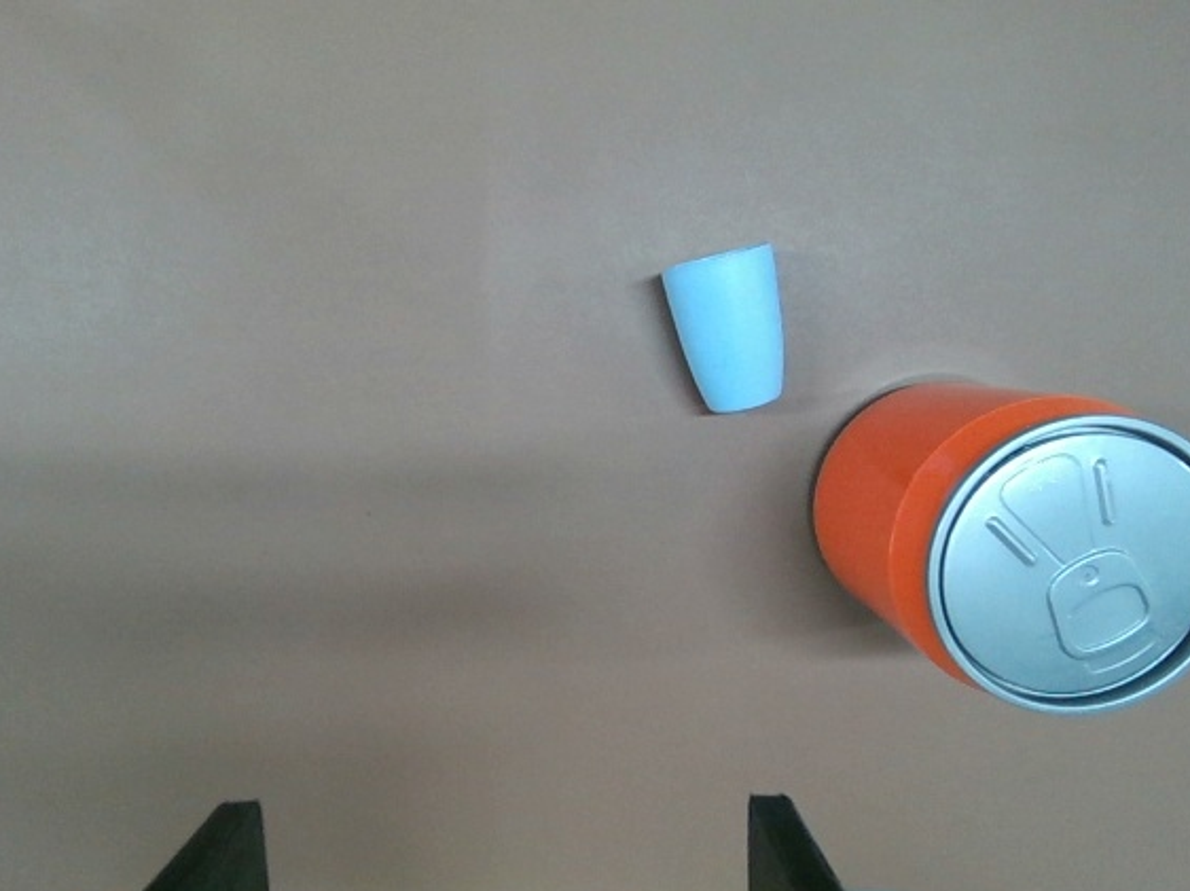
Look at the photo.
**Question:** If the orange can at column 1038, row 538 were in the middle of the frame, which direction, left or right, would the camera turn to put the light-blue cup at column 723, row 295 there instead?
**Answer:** left

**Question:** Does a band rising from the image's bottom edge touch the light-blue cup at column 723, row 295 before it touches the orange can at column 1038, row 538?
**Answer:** no

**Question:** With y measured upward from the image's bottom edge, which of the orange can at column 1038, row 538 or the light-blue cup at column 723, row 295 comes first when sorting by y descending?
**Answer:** the light-blue cup

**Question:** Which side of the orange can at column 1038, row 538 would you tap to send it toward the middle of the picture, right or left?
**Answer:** right

